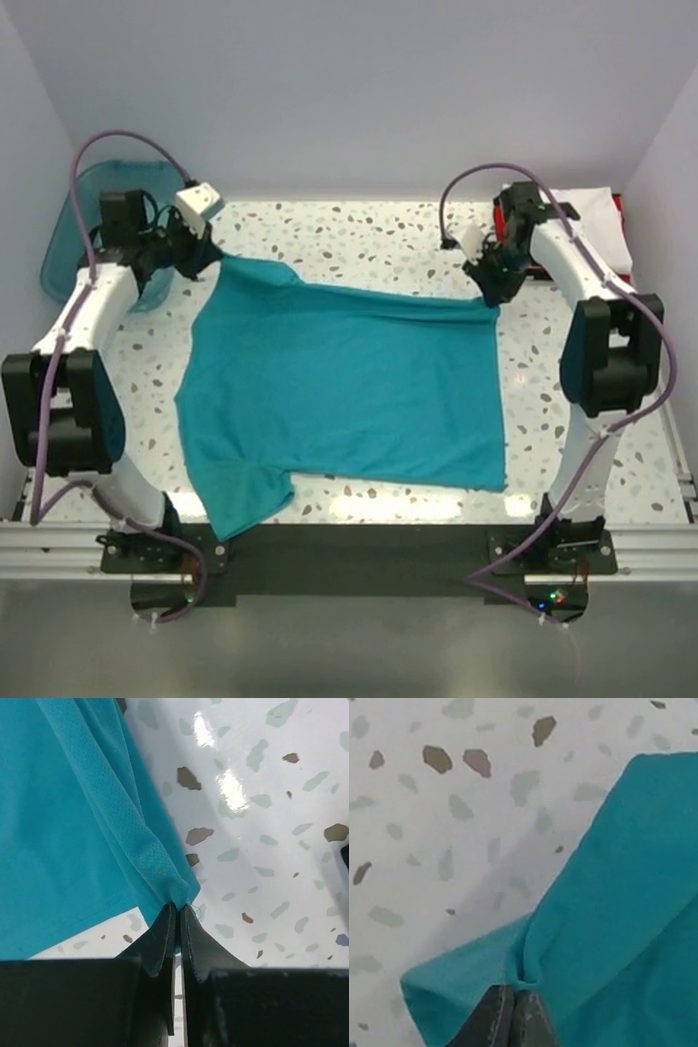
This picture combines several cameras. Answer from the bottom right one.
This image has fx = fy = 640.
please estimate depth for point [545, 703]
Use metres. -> 0.36
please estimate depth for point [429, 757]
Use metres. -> 0.36
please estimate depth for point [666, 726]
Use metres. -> 0.35
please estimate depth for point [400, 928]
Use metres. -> 0.33
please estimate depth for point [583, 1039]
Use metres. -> 0.29
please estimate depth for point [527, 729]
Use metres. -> 0.36
